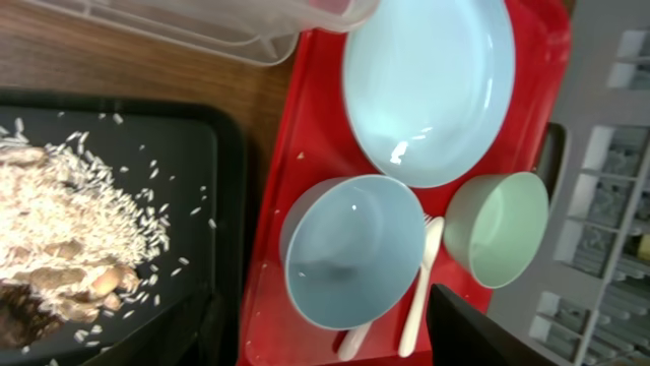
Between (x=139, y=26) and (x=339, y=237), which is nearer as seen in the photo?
(x=139, y=26)

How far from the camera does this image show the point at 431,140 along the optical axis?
0.30m

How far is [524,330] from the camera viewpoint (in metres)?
0.38

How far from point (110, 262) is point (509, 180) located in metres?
0.34

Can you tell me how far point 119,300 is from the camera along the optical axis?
21.2 cm

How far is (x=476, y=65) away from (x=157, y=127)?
276 millimetres

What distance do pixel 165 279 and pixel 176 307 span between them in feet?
0.56

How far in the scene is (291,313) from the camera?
279 millimetres

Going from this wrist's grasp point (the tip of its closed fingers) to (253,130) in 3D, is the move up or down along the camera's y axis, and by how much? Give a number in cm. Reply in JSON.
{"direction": "up", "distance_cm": 7.1}

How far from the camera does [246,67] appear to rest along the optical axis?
22.2cm

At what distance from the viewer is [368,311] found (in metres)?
0.26

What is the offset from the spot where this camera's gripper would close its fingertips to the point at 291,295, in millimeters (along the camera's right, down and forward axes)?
(-22, 43, 131)

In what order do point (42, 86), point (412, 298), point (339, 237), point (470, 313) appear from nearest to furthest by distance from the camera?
point (470, 313), point (42, 86), point (339, 237), point (412, 298)

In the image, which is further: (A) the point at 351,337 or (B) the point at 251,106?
(A) the point at 351,337

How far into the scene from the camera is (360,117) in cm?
26.2

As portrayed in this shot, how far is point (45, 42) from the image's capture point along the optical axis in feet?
0.57

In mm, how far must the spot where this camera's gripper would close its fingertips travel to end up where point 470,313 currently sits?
41

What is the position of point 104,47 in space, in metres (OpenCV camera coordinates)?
(-0.125, -0.077, 0.184)

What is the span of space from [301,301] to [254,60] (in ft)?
0.56

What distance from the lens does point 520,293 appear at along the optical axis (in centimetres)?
39.0

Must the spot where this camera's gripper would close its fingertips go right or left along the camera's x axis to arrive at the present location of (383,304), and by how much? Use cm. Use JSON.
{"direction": "right", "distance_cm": 4.8}

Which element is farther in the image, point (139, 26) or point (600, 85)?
point (600, 85)

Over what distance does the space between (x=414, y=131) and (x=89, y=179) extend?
0.800 ft

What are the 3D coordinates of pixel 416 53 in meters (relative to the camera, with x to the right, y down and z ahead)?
(0.077, -0.110, 0.276)

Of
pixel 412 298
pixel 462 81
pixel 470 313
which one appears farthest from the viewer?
pixel 412 298

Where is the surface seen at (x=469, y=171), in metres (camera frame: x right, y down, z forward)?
(0.149, -0.013, 0.340)
